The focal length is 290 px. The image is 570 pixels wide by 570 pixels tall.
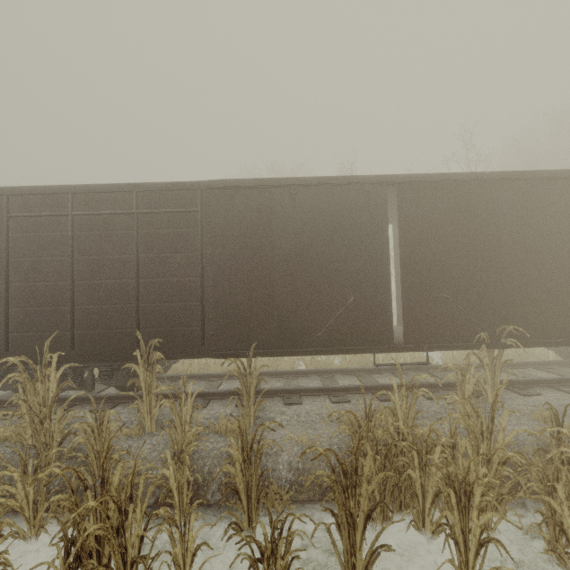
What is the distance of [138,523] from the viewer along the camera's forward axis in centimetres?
305

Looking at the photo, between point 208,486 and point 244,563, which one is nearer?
point 244,563

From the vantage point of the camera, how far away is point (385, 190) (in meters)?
6.03

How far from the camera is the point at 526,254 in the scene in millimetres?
6049

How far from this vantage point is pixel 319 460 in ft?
15.2

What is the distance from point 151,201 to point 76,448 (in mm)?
4760

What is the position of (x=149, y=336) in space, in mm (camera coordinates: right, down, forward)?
(-2781, 1044, 5893)

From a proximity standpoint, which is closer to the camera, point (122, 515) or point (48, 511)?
point (122, 515)

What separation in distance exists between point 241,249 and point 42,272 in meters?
4.13

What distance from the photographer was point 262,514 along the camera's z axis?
4.14 metres

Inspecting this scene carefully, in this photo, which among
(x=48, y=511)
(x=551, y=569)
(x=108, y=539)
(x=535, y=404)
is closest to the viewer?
(x=108, y=539)

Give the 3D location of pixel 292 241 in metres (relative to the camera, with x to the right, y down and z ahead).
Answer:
(0.15, -0.90, 5.97)

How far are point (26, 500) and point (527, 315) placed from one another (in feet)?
29.7

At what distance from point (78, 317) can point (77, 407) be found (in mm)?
2197

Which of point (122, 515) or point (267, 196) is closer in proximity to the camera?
point (122, 515)

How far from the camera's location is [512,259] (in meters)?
6.01

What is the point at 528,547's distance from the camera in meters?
3.75

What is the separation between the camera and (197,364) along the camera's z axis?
407 inches

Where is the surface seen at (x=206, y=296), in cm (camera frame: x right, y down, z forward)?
(-161, 24, 594)

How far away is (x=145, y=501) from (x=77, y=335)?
13.4ft

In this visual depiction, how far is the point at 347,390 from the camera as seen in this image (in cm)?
664

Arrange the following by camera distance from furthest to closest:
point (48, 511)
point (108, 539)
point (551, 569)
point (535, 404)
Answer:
point (535, 404)
point (48, 511)
point (551, 569)
point (108, 539)

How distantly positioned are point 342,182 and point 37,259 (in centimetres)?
649
